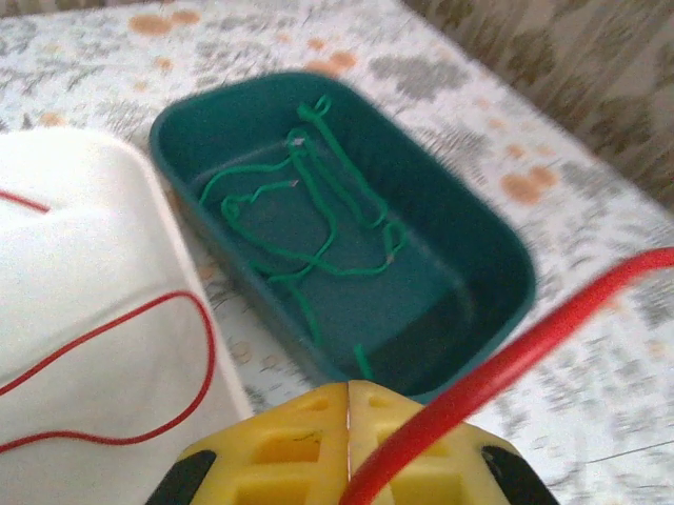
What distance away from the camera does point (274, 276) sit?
0.914 ft

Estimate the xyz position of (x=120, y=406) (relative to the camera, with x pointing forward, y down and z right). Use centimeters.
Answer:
(21.6, 8.2, -11.7)

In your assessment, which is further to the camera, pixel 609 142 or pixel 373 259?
pixel 609 142

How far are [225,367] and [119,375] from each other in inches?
3.43

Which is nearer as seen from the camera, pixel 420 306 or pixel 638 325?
pixel 420 306

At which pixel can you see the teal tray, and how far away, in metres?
[495, 264], 0.279 metres

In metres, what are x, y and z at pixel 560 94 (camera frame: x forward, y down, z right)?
(0.515, -0.202, 0.279)

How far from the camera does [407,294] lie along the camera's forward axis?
29.5cm

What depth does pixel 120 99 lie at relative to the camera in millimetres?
349

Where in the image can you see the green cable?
(317, 225)

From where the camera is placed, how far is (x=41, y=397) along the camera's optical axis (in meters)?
0.21

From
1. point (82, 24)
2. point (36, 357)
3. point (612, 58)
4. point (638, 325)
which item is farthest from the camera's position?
point (612, 58)

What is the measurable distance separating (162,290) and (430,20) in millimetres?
577

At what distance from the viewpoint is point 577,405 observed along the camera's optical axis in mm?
279

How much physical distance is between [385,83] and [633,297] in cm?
31.8

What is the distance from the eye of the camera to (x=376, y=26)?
51.9 cm

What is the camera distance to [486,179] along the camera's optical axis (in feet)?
1.29

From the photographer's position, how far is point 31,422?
20.3 cm

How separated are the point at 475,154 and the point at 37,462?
1.341 ft
